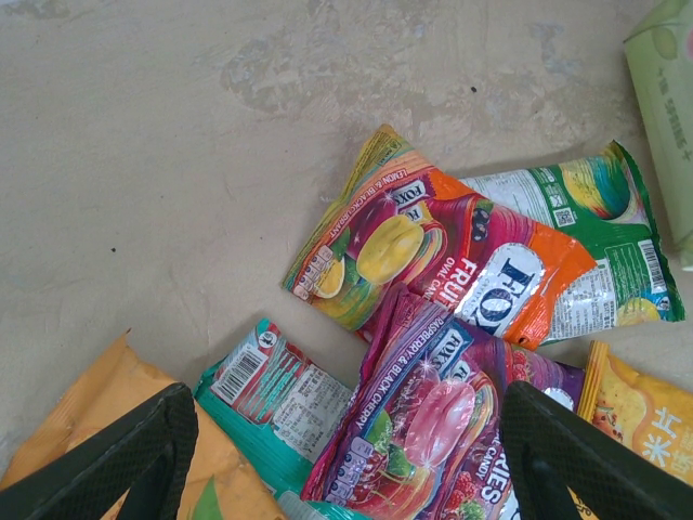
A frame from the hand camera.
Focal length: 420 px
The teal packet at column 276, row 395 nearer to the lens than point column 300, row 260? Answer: Yes.
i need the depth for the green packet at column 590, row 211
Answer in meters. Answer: 0.285
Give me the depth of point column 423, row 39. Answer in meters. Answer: 0.367
